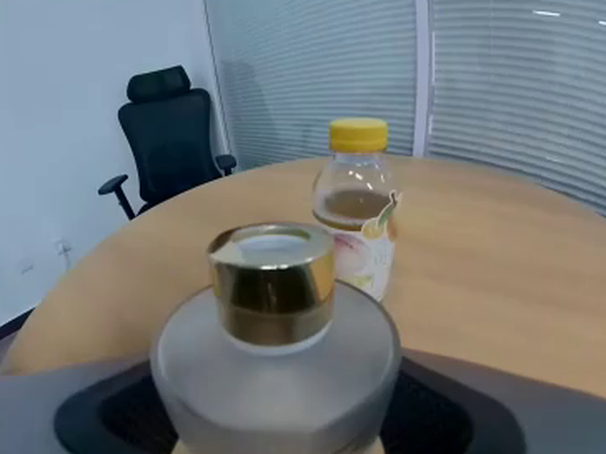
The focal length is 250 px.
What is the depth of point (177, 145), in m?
1.323
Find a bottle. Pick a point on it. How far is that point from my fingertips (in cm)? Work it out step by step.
Where the fingertips would meet: at (262, 338), depth ≈ 10.7 cm
Bottle: at (353, 193), depth ≈ 16.9 cm
Forward = object depth - fingertip depth = 16.9 - 10.7 = 6.2 cm
Right of the fingertips ≈ 6.0 cm
Down from the fingertips ≈ -7.2 cm
Total distance = √(forward² + right² + down²) = √(6.2² + 6.0² + (-7.2)²) = 11.2 cm
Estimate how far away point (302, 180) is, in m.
0.556
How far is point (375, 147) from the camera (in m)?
0.155
